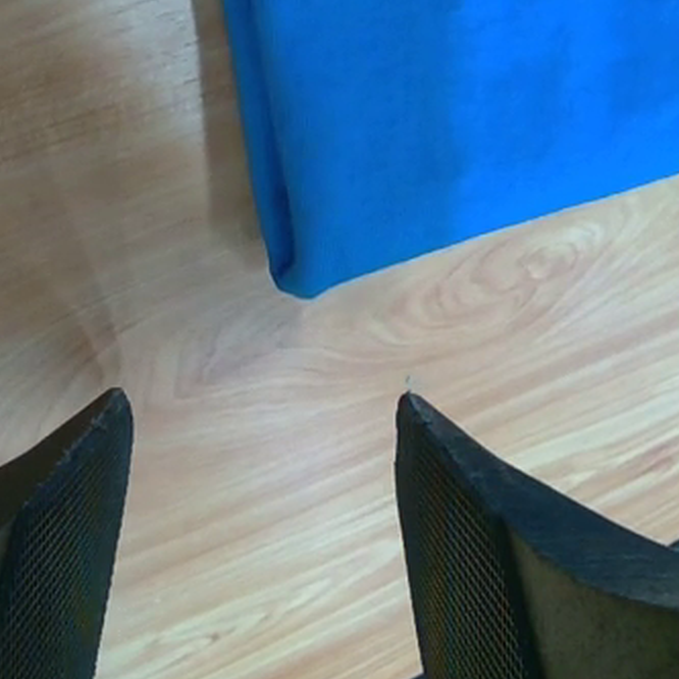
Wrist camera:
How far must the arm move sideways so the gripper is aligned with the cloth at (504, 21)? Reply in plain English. I'd say 3.9 cm to the right.
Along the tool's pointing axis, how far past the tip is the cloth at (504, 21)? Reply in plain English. Close to 3.5 cm.
